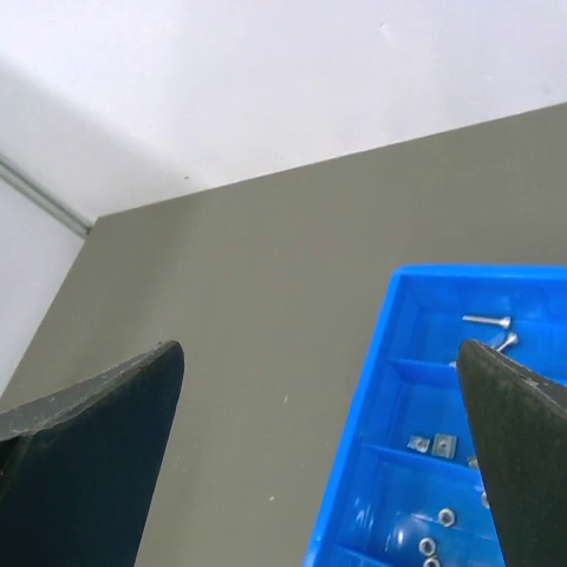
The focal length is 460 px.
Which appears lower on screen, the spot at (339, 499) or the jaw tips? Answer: The spot at (339, 499).
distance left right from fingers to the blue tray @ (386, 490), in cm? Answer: 5.6 cm right.
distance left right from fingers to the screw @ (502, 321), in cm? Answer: 17.5 cm right.
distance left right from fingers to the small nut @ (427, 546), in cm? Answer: 8.5 cm right.
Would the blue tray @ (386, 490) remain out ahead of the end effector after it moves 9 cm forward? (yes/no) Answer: No.
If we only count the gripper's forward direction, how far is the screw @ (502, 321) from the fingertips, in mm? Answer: ~187 mm.
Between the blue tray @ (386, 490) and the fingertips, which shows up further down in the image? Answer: The blue tray @ (386, 490).
